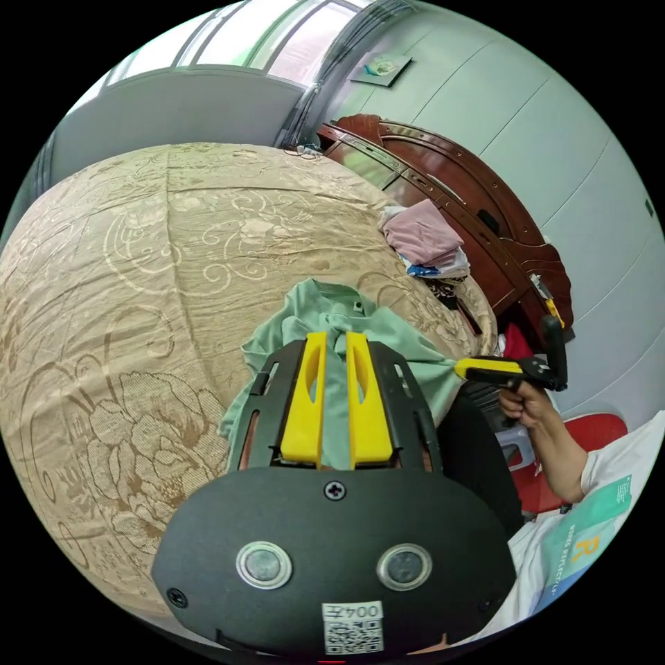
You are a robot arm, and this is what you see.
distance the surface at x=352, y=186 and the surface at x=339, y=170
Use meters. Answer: 0.272 m
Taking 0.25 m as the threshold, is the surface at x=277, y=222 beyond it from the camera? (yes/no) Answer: Yes
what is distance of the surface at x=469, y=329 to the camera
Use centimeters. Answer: 65.5 cm
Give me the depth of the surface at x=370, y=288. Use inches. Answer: 19.0 in
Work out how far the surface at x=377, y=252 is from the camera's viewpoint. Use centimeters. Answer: 63.8 cm
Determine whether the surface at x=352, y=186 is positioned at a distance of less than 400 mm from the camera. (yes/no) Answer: No
